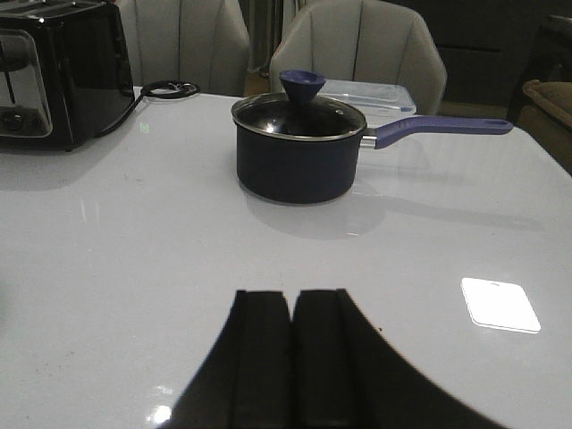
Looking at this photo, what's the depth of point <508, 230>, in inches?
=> ~20.8 inches
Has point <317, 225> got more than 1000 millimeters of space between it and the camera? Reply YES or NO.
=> NO
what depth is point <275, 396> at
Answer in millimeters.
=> ~78 millimeters
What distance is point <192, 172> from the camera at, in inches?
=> ~24.0 inches
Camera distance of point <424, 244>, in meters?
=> ~0.489 meters
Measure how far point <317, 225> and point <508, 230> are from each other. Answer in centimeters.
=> ~22.9 centimeters
